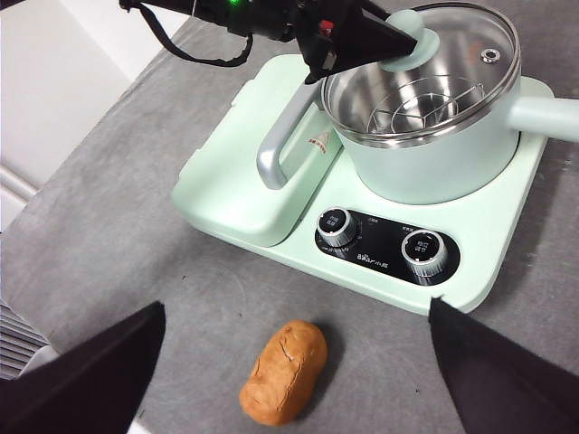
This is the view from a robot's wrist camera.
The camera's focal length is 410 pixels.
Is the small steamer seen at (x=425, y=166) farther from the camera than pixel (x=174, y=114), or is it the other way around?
Pixel (x=174, y=114).

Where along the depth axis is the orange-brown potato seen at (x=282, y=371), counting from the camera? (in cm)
34.4 cm.

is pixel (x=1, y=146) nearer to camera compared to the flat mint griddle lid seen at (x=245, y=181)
Nope.

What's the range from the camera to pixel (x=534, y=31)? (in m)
0.501 m.

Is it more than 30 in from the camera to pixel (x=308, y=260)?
Nope.

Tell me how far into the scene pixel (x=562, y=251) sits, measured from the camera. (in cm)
34.9 cm.

